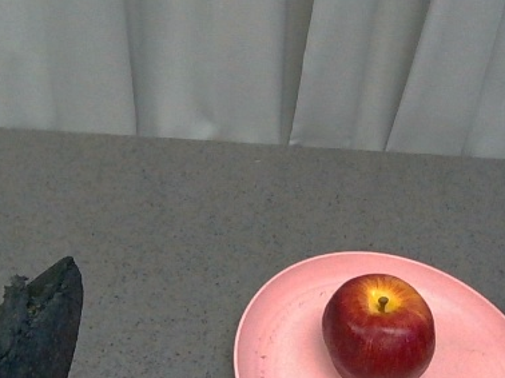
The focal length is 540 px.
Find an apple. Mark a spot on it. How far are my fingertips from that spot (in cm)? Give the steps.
Where the fingertips would meet: pixel (303, 274), depth ~ 10.2 cm
Apple: pixel (376, 322), depth ~ 35.7 cm
Forward = object depth - fingertip depth = 35.7 - 10.2 = 25.5 cm
Right of the fingertips ~ 7.5 cm
Down from the fingertips ~ 7.9 cm
Distance = sqrt(forward**2 + right**2 + down**2) = sqrt(25.5**2 + 7.5**2 + 7.9**2) = 27.7 cm
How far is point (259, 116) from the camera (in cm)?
67.8
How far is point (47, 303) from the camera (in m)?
0.082
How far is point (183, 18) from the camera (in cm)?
61.5
